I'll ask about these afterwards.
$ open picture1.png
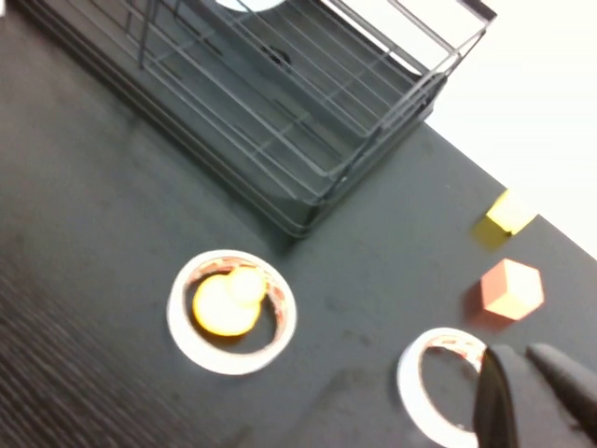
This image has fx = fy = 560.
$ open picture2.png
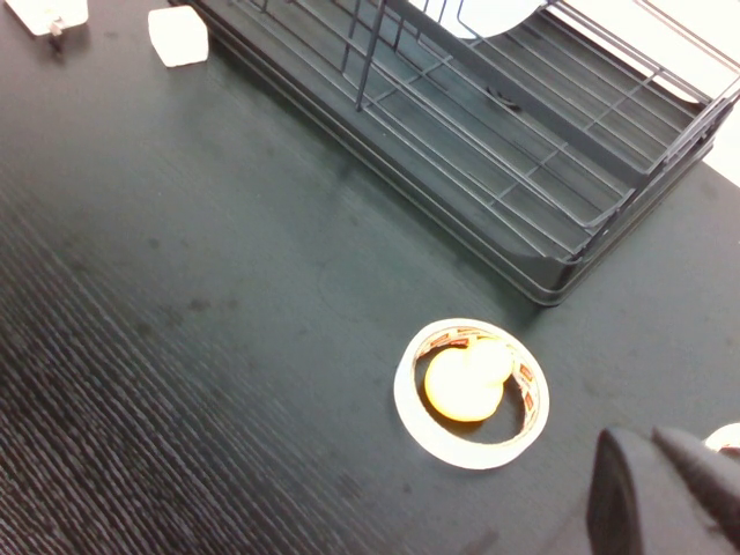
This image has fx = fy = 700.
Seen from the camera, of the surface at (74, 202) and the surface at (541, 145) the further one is the surface at (541, 145).
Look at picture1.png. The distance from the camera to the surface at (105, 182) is 0.45 metres.
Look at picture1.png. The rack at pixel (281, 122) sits 0.55 metres from the camera.
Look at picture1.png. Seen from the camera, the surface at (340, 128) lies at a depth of 0.40 metres.
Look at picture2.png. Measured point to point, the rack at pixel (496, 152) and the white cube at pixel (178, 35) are 0.26 metres apart.
